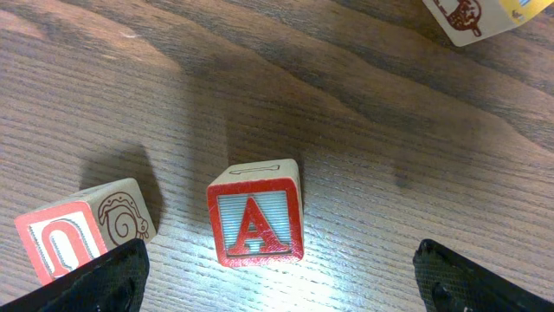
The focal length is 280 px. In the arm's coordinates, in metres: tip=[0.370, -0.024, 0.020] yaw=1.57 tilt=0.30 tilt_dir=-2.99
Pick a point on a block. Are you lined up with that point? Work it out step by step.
Block: pixel (254, 198)
Spot straight below the gripper: (276, 255)
Offset right in the picture ≈ -0.007 m
Offset up in the picture ≈ 0.020 m
Picture right, in the arm's axes = (cos(yaw), sin(yaw)) = (cos(1.57), sin(1.57)) = (0.001, 1.000)
Picture up, in the arm's axes = (-sin(yaw), cos(yaw)) = (-1.000, 0.001)
Move = offset right × picture right + offset up × picture up = -0.007 × (0.001, 1.000) + 0.020 × (-1.000, 0.001) = (-0.020, -0.007) m
New position = tip + move = (0.370, -0.024) + (-0.020, -0.007) = (0.350, -0.031) m
Distance to move = √((-0.020)² + (-0.007)²) = 0.021 m
Lined up (within 0.02 m)? 0.021 ≥ 0.02, so no
